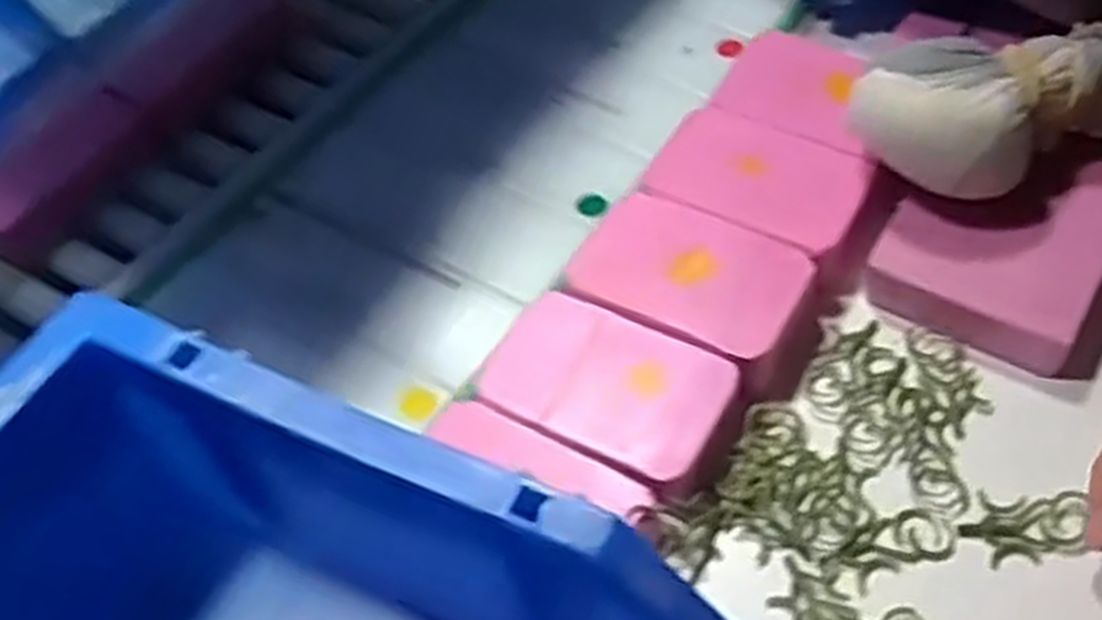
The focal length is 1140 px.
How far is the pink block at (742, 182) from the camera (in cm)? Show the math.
Endpoints: (667, 141), (857, 216)
Actual size ≈ 7.0 cm
Size in pixels = √((857 − 667)² + (216 − 141)²) = 204 px
Depth = focal length × actual size ÷ size in pixels = 1140 × 7.0 ÷ 204 = 39.1 cm
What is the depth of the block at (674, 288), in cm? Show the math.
Endpoints: (592, 231), (795, 315)
Actual size ≈ 7.1 cm
Size in pixels = √((795 − 592)² + (315 − 231)²) = 220 px
Depth = focal length × actual size ÷ size in pixels = 1140 × 7.1 ÷ 220 = 36.8 cm
